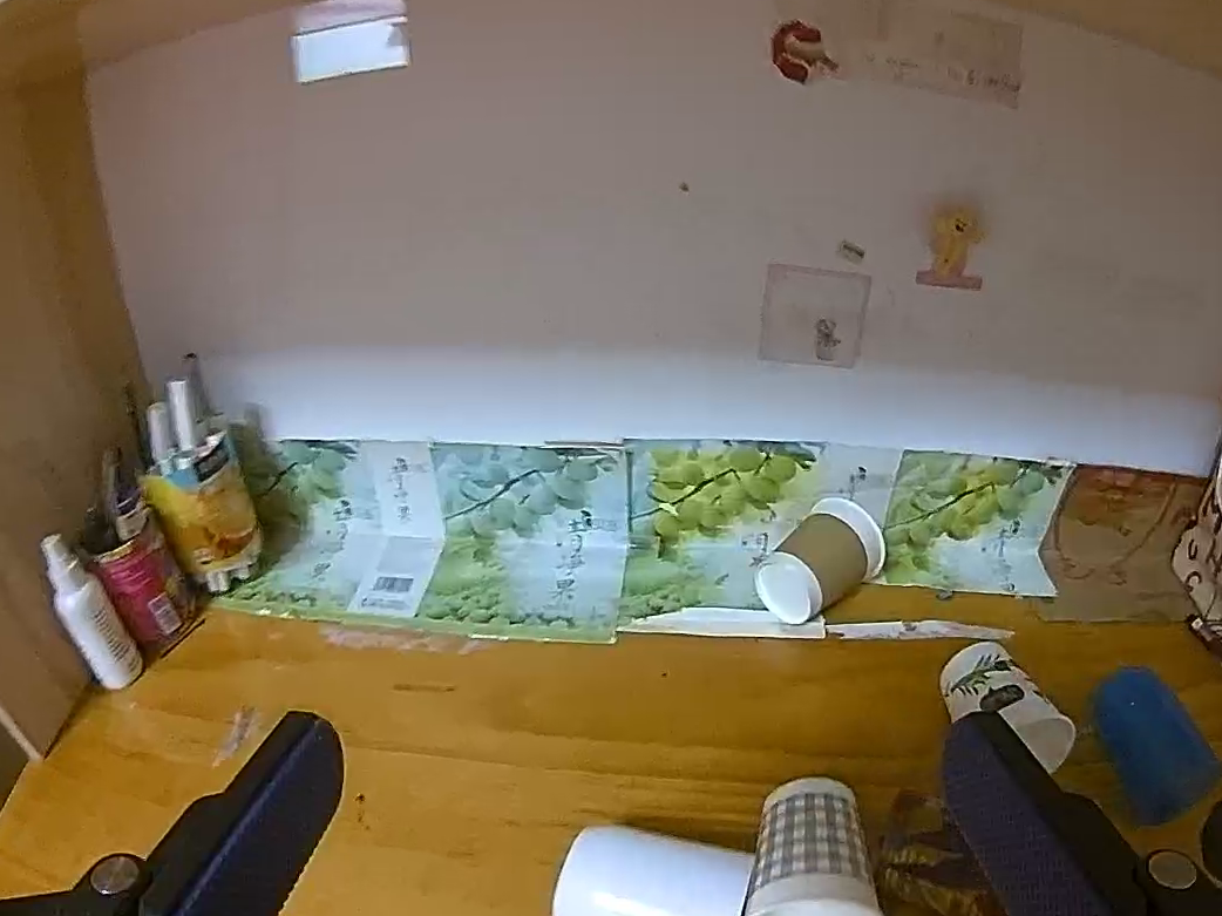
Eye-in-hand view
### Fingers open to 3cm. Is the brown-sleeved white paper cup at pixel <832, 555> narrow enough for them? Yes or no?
No

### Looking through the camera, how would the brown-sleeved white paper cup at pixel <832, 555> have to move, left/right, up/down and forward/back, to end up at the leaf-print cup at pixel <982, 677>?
Right 7.8cm / down 7.3cm / back 9.4cm

